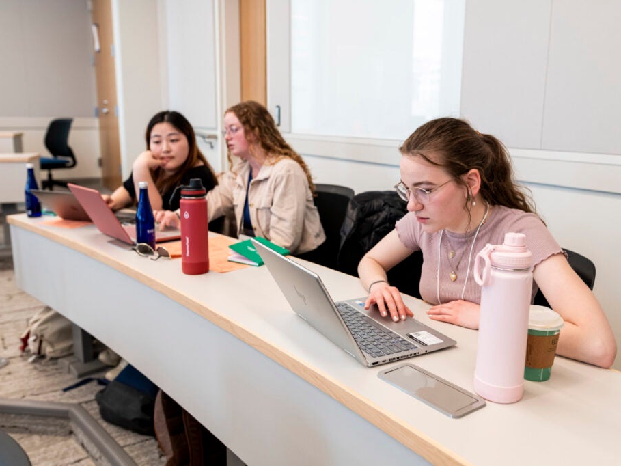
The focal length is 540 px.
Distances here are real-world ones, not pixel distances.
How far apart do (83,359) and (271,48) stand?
2.03 metres

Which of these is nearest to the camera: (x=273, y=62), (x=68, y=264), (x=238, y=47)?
(x=68, y=264)

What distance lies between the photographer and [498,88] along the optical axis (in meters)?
1.90

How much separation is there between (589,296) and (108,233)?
1.56 m

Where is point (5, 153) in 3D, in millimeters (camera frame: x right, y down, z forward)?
(-2771, -722, 4943)

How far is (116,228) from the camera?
182 cm

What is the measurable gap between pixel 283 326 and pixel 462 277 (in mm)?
454

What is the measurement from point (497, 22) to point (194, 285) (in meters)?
1.38

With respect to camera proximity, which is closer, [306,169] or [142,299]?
[142,299]

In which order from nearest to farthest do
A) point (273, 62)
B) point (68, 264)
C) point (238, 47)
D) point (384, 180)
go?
point (68, 264) → point (384, 180) → point (273, 62) → point (238, 47)

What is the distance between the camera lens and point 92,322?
1.88 meters

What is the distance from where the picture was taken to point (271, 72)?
3289 millimetres

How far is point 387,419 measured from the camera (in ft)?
2.60

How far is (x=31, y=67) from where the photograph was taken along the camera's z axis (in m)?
6.87

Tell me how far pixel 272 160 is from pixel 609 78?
48.8 inches

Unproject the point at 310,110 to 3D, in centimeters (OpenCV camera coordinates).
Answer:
(0, -69, 303)

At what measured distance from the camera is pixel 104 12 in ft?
20.0

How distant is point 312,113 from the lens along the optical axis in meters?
3.01

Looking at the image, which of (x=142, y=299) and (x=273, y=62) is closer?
(x=142, y=299)

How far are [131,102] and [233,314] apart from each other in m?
4.17

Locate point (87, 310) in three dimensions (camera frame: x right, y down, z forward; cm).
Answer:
(-78, 27, 191)

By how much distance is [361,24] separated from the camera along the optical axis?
262 cm

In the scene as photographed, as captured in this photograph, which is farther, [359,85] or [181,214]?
[359,85]
